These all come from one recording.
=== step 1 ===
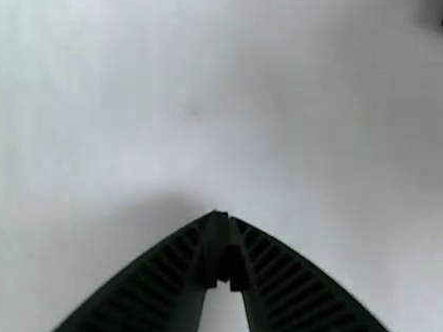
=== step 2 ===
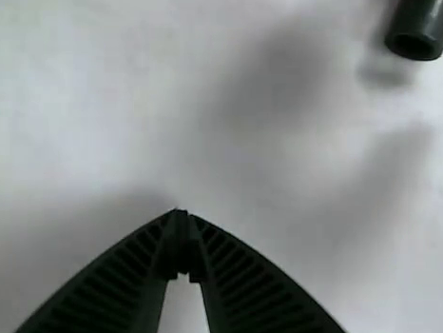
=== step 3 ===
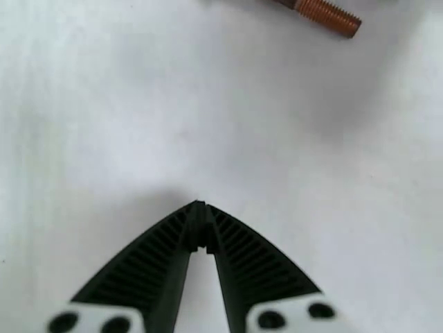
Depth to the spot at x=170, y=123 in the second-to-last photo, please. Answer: The spot at x=170, y=123 in the second-to-last photo sits 16.8cm from the camera.
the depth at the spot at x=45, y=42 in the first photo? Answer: The z-distance from the camera to the spot at x=45, y=42 in the first photo is 18.3cm.
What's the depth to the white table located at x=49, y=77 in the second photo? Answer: The white table located at x=49, y=77 in the second photo appears at a camera distance of 17.1cm.
